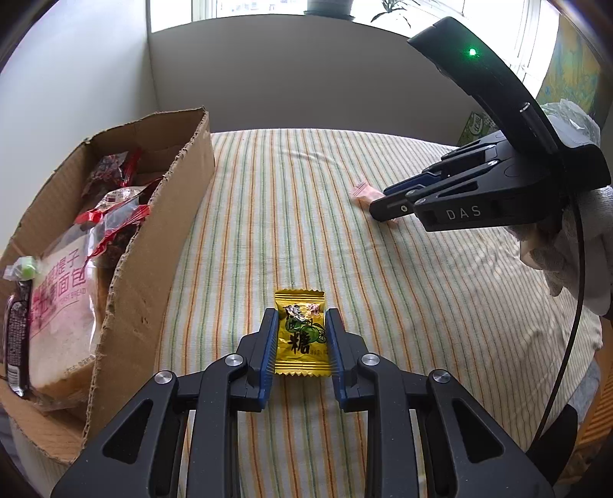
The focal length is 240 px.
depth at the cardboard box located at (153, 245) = 10.3 cm
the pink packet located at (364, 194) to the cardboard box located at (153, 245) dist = 17.1 cm
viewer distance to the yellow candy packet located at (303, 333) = 11.1 cm
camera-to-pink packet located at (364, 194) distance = 20.1 cm
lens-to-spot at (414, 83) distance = 55.3 cm
